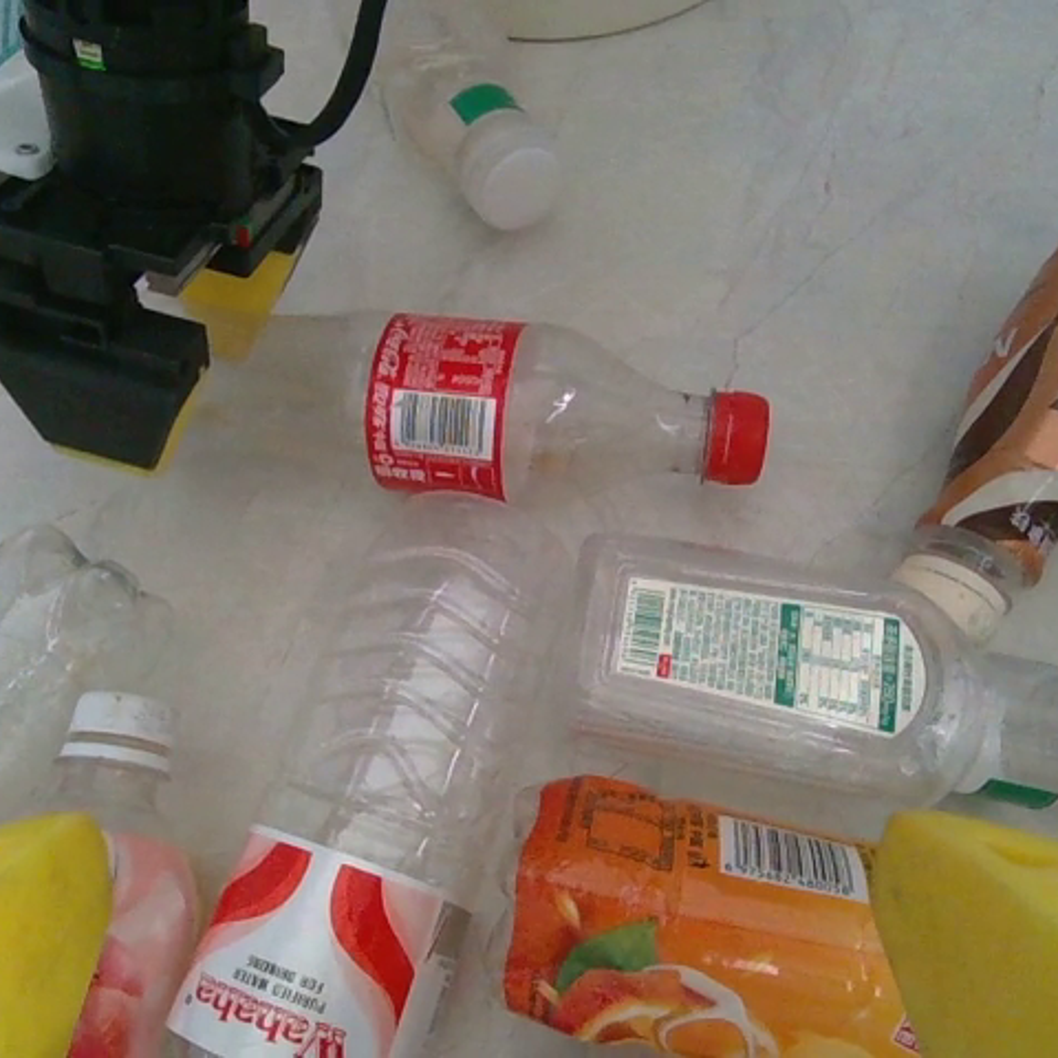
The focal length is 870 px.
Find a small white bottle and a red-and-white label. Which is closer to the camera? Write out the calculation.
Small white bottle: pixel (444, 78), depth ≈ 37.0 cm
Red-and-white label: pixel (439, 380), depth ≈ 27.4 cm
Comparison: 27.4 < 37.0
Answer: red-and-white label
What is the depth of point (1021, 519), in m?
0.253
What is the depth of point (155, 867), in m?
0.225
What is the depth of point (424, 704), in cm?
22.9
